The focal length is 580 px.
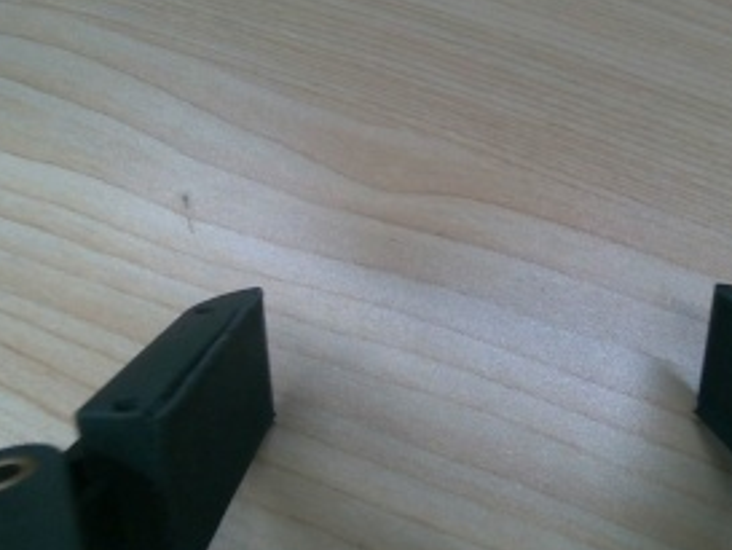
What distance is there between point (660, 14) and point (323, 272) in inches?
4.49

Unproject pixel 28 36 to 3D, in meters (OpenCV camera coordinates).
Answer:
(-0.086, -0.062, 0.162)

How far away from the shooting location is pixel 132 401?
0.064m

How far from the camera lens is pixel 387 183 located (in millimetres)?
126

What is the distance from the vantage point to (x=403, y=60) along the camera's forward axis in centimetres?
14.6

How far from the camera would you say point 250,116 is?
14.0 cm

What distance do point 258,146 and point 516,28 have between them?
0.240ft

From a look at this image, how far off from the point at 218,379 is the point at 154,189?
7.2 centimetres

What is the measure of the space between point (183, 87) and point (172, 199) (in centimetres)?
3.4

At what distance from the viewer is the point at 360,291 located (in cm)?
11.4

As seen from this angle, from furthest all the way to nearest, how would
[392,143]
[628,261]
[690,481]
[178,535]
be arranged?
[392,143] > [628,261] > [690,481] > [178,535]

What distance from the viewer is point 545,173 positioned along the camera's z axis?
0.405ft

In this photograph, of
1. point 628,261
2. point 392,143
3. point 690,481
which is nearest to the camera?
point 690,481

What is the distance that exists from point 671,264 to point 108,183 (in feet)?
0.393

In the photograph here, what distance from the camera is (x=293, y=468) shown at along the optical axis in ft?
0.323

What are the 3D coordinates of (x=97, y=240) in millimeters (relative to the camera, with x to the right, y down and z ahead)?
(-54, -7, 127)

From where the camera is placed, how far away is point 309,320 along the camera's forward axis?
11.2 cm

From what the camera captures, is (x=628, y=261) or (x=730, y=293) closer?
(x=730, y=293)

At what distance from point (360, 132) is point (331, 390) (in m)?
0.061

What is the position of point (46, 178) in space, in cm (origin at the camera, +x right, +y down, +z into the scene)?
(-6.9, -2.1, 13.7)

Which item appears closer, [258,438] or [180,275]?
[258,438]

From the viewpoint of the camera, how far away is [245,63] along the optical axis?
0.491ft

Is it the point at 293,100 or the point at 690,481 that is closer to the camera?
the point at 690,481
